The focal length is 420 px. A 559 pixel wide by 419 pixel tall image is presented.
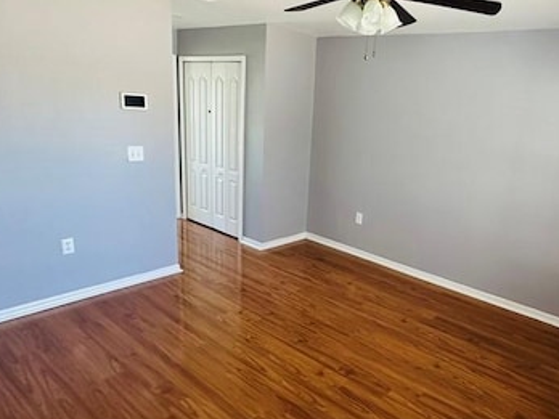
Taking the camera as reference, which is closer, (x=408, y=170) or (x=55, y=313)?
(x=55, y=313)

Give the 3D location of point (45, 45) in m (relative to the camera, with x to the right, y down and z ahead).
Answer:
(-1.43, -1.04, 3.04)

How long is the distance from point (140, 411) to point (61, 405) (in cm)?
41

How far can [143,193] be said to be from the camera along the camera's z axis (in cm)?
368

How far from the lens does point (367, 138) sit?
167 inches

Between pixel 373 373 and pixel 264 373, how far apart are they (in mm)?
673

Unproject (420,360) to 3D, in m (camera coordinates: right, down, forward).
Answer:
(0.96, 1.02, 2.65)

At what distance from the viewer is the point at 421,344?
283 cm

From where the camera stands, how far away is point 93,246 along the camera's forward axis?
354cm

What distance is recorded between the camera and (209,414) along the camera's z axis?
2.25 m

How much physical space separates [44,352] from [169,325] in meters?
0.71

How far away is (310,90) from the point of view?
463 cm

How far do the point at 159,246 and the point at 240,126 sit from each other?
1.53 m

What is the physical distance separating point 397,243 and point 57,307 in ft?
9.58

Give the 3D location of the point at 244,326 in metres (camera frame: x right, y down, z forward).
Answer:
(-0.21, 0.85, 3.11)

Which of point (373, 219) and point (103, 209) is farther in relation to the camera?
point (373, 219)

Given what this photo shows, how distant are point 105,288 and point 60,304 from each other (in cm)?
31

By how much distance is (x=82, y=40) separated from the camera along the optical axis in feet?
10.4

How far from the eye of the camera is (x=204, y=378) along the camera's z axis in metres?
2.54

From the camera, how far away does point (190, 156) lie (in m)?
5.44
